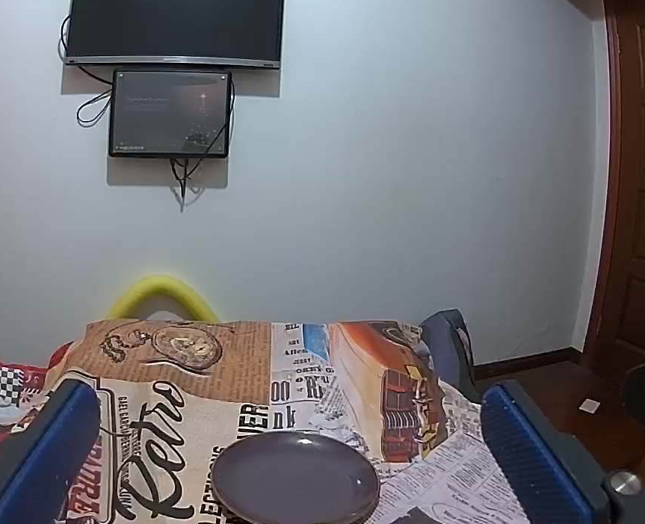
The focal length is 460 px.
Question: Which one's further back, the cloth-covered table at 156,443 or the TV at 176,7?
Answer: TV

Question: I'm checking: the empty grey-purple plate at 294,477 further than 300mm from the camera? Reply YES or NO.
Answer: YES.

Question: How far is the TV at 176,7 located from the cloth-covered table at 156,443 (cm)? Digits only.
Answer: 133.0

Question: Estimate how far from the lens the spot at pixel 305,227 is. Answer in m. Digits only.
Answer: 1.653

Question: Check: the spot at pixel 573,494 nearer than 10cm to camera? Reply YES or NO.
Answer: YES.

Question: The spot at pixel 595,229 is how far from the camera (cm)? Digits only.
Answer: 212.4

